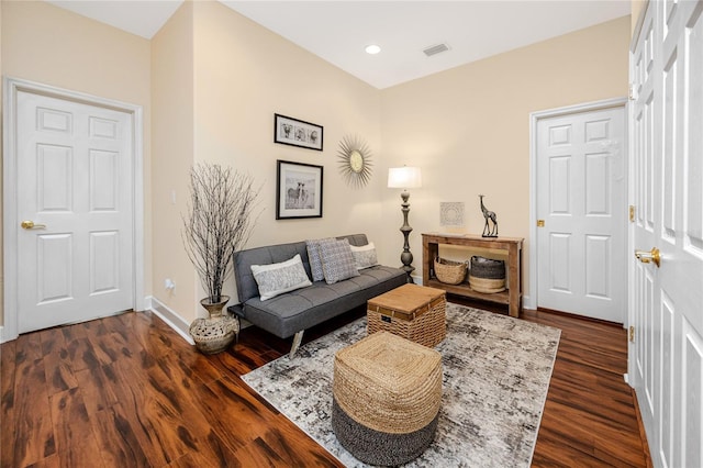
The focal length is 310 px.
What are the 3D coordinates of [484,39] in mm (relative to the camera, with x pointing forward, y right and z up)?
(3150, 1354, 1978)

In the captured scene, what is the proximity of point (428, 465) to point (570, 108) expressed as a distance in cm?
336

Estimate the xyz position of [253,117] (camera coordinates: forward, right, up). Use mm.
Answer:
(2908, -921, 1096)

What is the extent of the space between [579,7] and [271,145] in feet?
9.76

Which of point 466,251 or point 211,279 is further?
point 466,251

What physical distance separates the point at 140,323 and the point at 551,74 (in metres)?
4.75

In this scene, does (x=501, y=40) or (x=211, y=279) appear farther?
(x=501, y=40)

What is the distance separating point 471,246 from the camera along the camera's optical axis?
3.44m

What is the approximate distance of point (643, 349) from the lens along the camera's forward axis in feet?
5.19

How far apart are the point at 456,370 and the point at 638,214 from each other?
139cm

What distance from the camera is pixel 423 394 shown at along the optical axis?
4.44 feet

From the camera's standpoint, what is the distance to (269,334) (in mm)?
2744

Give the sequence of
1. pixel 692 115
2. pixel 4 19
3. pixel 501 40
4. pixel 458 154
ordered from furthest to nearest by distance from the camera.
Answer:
pixel 458 154
pixel 501 40
pixel 4 19
pixel 692 115

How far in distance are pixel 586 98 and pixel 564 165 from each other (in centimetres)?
64

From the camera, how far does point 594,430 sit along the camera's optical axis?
1.55 meters

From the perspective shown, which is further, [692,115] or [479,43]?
[479,43]

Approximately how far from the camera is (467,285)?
3.58m

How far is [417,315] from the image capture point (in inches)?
89.2

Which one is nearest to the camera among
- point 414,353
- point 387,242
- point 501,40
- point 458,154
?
point 414,353

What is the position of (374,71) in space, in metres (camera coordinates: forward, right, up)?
(3.91, 0.28, 2.04)

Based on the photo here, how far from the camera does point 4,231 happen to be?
2.48 m

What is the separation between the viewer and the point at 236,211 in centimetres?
280

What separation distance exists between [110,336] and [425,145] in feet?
12.9
